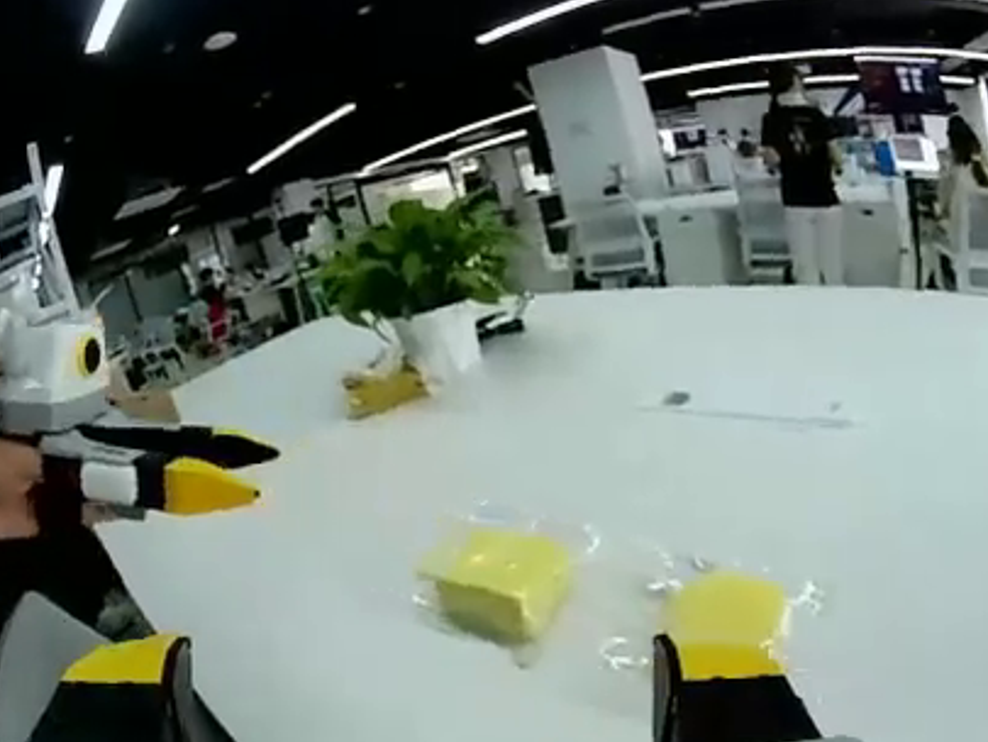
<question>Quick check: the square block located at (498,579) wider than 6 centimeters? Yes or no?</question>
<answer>yes</answer>
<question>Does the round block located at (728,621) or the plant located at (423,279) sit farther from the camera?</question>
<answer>plant</answer>
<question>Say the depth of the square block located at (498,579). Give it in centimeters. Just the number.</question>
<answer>35.9</answer>
